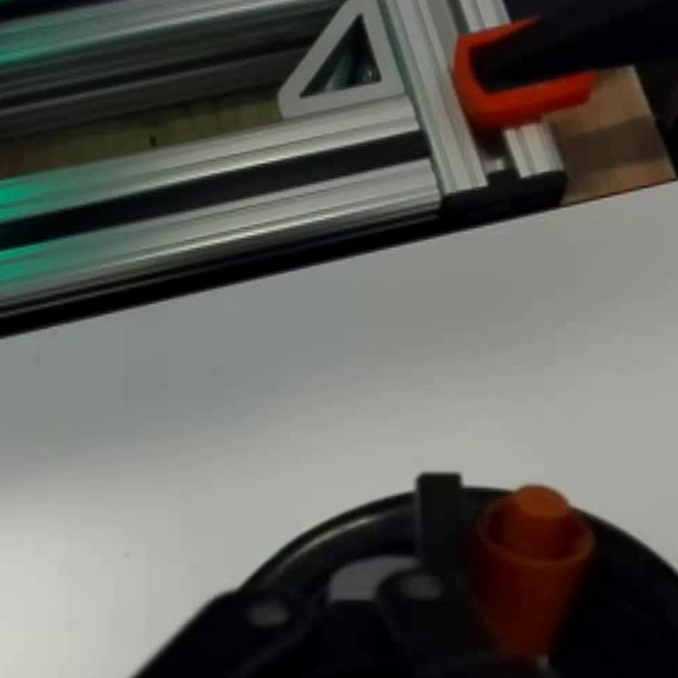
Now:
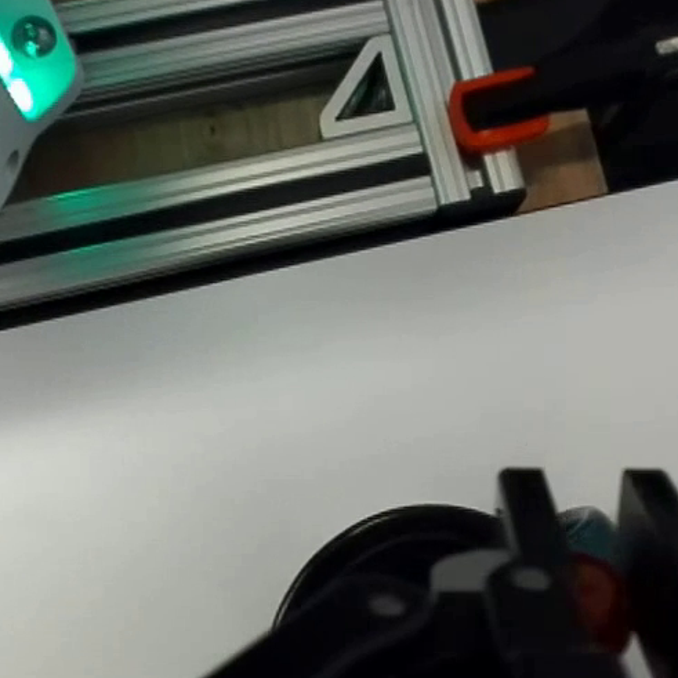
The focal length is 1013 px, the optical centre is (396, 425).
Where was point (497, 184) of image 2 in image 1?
[525, 166]
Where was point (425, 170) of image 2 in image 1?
[424, 152]
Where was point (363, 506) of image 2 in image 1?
hidden
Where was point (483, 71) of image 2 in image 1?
[498, 22]
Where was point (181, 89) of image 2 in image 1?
[109, 83]
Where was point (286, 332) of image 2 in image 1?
[232, 370]
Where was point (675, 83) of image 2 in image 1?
out of view
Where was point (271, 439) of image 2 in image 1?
[206, 523]
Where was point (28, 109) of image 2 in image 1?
out of view
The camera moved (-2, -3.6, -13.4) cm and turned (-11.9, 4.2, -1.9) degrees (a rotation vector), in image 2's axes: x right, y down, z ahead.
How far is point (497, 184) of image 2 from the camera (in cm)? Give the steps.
Same point in image 1: (525, 166)
Lens distortion: small
With the camera's turn undone = (525, 166) rotated by (11.9, -4.2, 1.9) degrees = (470, -68)
Disparity in y = -68 - 184 = -252 px
Pixels from centre = -68 - 425 = -493 px
Depth = (focal length × move down - pixels from centre × move ahead) / disparity = (1013 × (-3.6) - (-493) × (-13.4)) / (-252) = (-3646.8 - 6606.2) / (-252) = -10253 / (-252) = 40.7 cm
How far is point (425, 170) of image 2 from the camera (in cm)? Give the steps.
Same point in image 1: (424, 152)
Lens distortion: small
With the camera's turn undone = (424, 152) rotated by (11.9, -4.2, 1.9) degrees = (362, -91)
Disparity in y = -91 - 170 = -261 px
Pixels from centre = -91 - 425 = -516 px
Depth = (focal length × move down - pixels from centre × move ahead) / disparity = (1013 × (-3.6) - (-516) × (-13.4)) / (-261) = (-3646.8 - 6914.4) / (-261) = -10561.2 / (-261) = 40.5 cm
